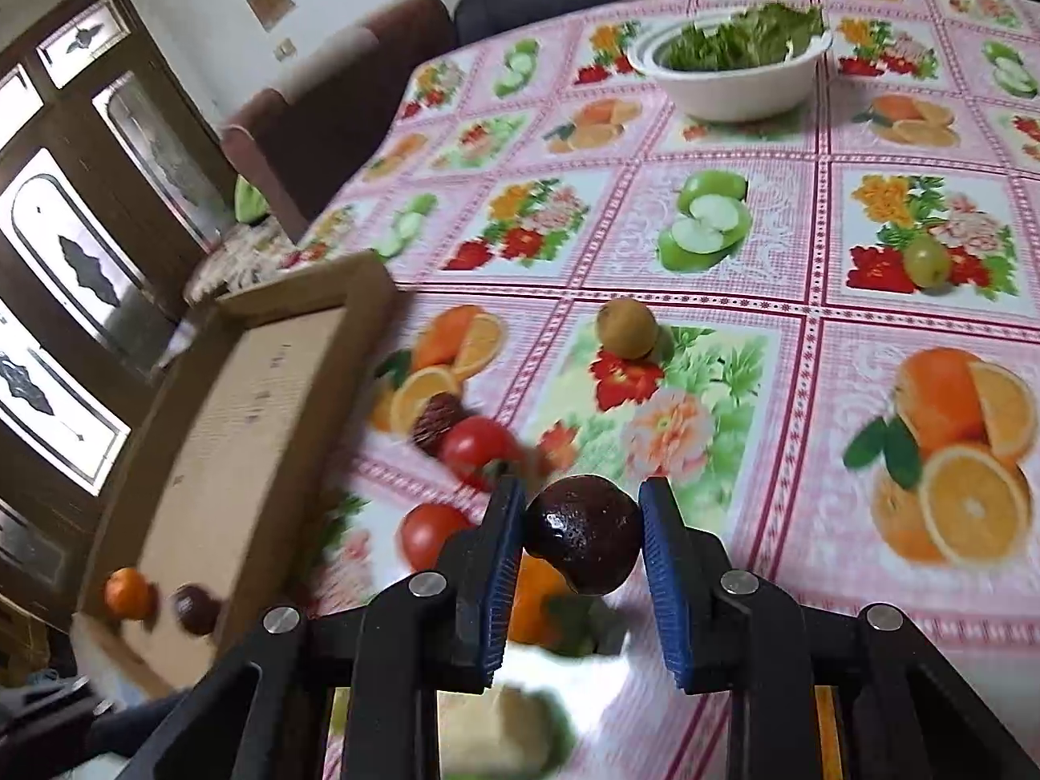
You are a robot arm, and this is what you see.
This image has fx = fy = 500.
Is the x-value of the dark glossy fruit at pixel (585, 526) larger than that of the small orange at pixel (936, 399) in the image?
no
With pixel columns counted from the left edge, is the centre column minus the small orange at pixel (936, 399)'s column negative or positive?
negative
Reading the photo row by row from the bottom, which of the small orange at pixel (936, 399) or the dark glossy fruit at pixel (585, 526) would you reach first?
the dark glossy fruit
